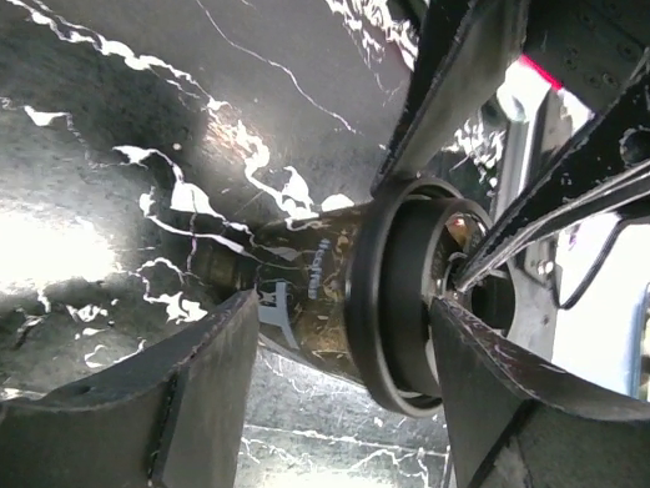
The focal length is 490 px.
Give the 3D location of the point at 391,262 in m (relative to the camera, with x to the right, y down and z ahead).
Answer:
(0.021, 0.006, 0.154)

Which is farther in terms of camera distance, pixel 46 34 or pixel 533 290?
pixel 533 290

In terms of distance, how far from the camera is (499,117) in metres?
0.421

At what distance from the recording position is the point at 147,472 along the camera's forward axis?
0.068 metres

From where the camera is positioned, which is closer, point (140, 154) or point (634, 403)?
point (634, 403)

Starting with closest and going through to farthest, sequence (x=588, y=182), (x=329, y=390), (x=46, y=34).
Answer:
(x=588, y=182) < (x=46, y=34) < (x=329, y=390)

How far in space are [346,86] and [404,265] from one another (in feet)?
0.552

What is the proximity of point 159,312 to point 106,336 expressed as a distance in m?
0.022

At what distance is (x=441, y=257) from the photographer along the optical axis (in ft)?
0.533

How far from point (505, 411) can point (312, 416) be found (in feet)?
0.649

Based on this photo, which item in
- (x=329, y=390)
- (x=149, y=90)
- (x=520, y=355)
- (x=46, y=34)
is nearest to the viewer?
(x=520, y=355)

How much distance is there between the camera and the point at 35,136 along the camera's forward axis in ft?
0.582

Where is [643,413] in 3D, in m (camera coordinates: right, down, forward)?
(0.041, 0.022, 0.059)

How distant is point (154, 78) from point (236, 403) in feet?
0.487

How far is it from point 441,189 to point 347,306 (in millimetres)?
65

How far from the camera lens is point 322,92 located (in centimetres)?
27.3

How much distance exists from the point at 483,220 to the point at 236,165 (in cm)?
11.9

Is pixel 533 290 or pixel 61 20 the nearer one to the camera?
pixel 61 20

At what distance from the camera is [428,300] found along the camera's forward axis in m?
0.149

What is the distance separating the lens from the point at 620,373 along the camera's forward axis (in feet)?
2.149

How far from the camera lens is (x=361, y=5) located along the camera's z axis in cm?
29.7

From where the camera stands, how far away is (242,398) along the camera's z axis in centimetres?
12.8

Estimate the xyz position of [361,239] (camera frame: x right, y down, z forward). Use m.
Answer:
(0.012, -0.002, 0.153)
